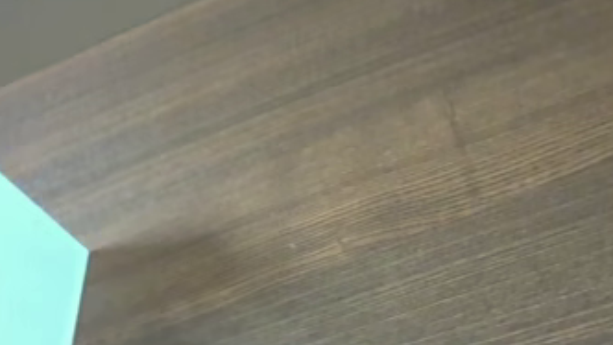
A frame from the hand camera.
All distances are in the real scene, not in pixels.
dist point column 534, row 222 to point column 47, row 170?
My estimate is 380 mm.

what depth is point column 403, row 47 at
It's roughly 413 mm from the lens.

How far from the camera would you say point column 87, row 273 is?
Close to 383 mm.

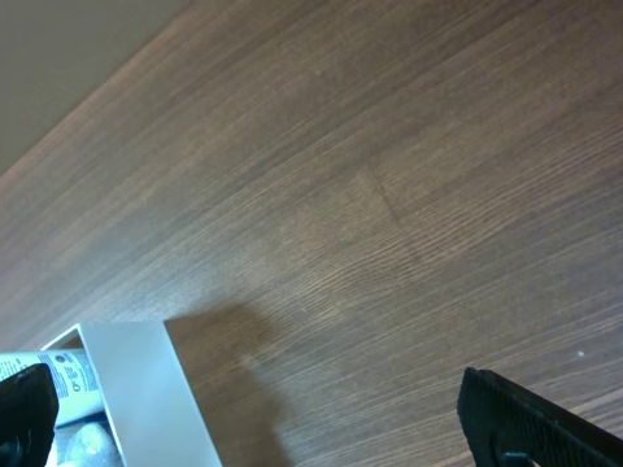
dist point column 82, row 424 to point column 331, row 117?
My estimate is 321 mm.

what depth is point column 210, row 323 at
It's roughly 384 mm from the lens.

How far from the camera would you say point column 454, row 324 is?
Close to 320 mm.

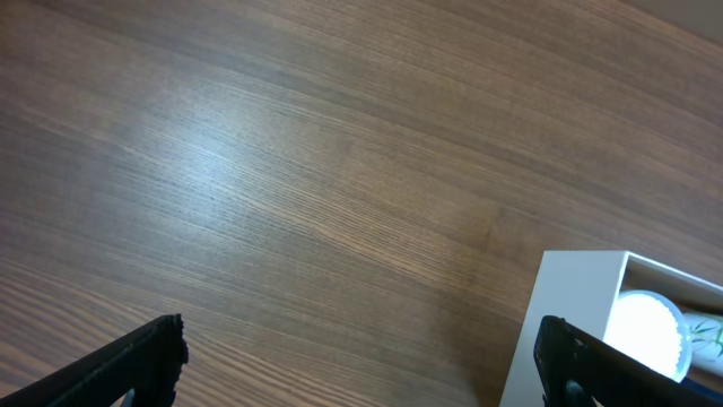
dist point column 255, row 175 to point column 163, row 338?
My estimate is 280 mm.

what depth is point column 43, row 112 at
It's roughly 339 mm from the lens.

How far from the camera would you say point column 499, row 74 is?
Close to 394 mm.

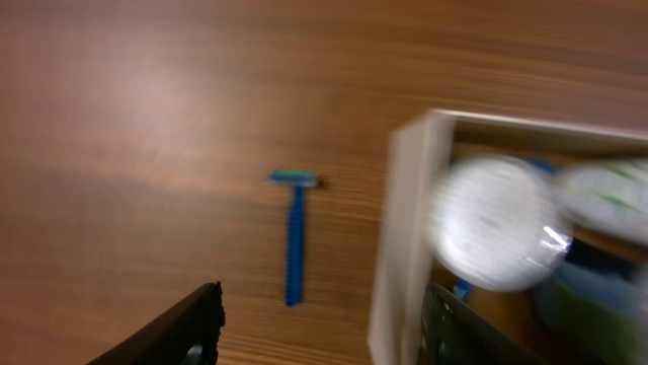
dist point column 103, row 93 to point column 35, row 58?
My estimate is 63 mm.

what depth is point column 73, row 322 at
It's roughly 283 mm from the lens.

How far from the camera would you say point column 631, row 213 is?
Close to 194 mm.

